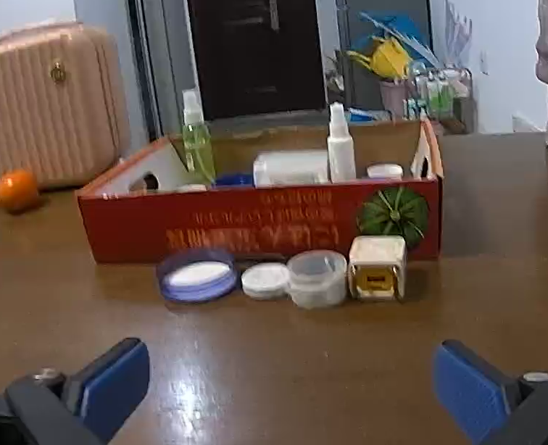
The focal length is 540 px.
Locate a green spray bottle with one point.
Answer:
[196, 136]

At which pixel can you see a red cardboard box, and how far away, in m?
(264,223), 0.447 m

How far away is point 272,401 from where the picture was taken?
0.297 metres

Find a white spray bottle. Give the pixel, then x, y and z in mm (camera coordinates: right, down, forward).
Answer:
[340, 143], at (73, -87, 589)

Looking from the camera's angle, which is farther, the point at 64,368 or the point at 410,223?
the point at 410,223

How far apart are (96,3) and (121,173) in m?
2.880

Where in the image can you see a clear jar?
(316,279)

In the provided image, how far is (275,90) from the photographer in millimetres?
4908

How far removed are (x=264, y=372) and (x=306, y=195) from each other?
15.8 centimetres

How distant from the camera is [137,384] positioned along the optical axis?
0.382 ft

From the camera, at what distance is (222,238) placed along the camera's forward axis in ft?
1.512

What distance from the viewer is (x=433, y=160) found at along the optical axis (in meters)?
0.455

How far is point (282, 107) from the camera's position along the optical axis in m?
4.963

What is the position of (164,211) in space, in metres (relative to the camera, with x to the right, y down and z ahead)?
(-0.094, -0.010, 0.461)

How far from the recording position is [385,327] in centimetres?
35.0

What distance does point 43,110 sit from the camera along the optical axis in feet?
2.354

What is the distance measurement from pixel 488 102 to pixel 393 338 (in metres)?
1.775

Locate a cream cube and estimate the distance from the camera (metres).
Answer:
[378,268], 0.375 metres

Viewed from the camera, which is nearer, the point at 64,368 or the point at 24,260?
the point at 64,368

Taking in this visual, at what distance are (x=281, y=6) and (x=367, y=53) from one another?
80.86 inches

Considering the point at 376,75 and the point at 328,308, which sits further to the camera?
the point at 376,75

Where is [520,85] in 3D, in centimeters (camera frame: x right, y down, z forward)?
(75.6, -42.1, 149.8)

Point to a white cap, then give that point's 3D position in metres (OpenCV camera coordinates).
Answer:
(265, 279), at (-0.007, 0.044, 0.415)
